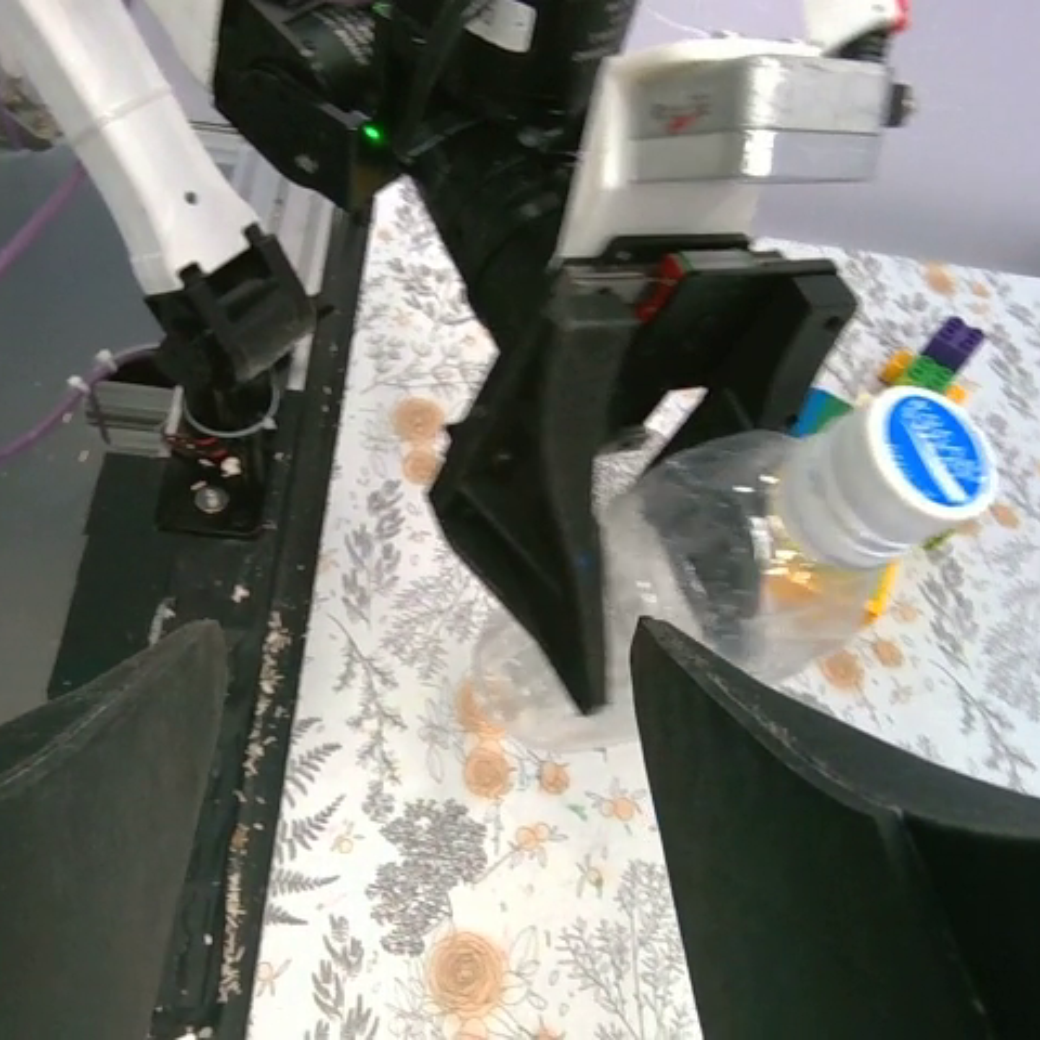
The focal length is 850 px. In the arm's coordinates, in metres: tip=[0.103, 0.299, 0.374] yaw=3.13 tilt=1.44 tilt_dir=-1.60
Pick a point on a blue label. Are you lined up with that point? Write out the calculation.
Blue label: pixel (934, 445)
Where the gripper would land if lowered straight down: (348, 922)
Gap right in the picture ≈ 0.096 m
Gap up in the picture ≈ 0.037 m
Picture right, in the arm's axes = (cos(yaw), sin(yaw)) = (cos(3.13), sin(3.13)) = (-1.000, 0.012)
Picture up, in the arm's axes = (-sin(yaw), cos(yaw)) = (-0.012, -1.000)
Move = gap right × picture right + gap up × picture up = 0.096 × (-1.000, 0.012) + 0.037 × (-0.012, -1.000) = (-0.096, -0.036) m
Target = tip + move = (0.103, 0.299) + (-0.096, -0.036) = (0.007, 0.263) m
Length of the move = √((-0.096)² + (-0.036)²) = 0.103 m
Lined up (within 0.02 m)? 0.103 ≥ 0.02, so no
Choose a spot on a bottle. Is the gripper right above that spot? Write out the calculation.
Bottle: pixel (761, 536)
Where the gripper would land if lowered straight down: (348, 922)
Gap right in the picture ≈ 0.077 m
Gap up in the picture ≈ 0.037 m
Picture right, in the arm's axes = (cos(yaw), sin(yaw)) = (cos(3.13), sin(3.13)) = (-1.000, 0.012)
Picture up, in the arm's axes = (-sin(yaw), cos(yaw)) = (-0.012, -1.000)
Move = gap right × picture right + gap up × picture up = 0.077 × (-1.000, 0.012) + 0.037 × (-0.012, -1.000) = (-0.077, -0.036) m
Target = tip + move = (0.103, 0.299) + (-0.077, -0.036) = (0.026, 0.263) m
Length of the move = √((-0.077)² + (-0.036)²) = 0.085 m
Lined up (within 0.02 m)? 0.085 ≥ 0.02, so no
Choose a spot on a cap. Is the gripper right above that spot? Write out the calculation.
Cap: pixel (900, 471)
Where the gripper would land if lowered straight down: (348, 922)
Gap right in the picture ≈ 0.087 m
Gap up in the picture ≈ 0.031 m
Picture right, in the arm's axes = (cos(yaw), sin(yaw)) = (cos(3.13), sin(3.13)) = (-1.000, 0.012)
Picture up, in the arm's axes = (-sin(yaw), cos(yaw)) = (-0.012, -1.000)
Move = gap right × picture right + gap up × picture up = 0.087 × (-1.000, 0.012) + 0.031 × (-0.012, -1.000) = (-0.087, -0.030) m
Target = tip + move = (0.103, 0.299) + (-0.087, -0.030) = (0.016, 0.269) m
Length of the move = √((-0.087)² + (-0.030)²) = 0.092 m
Lined up (within 0.02 m)? 0.092 ≥ 0.02, so no
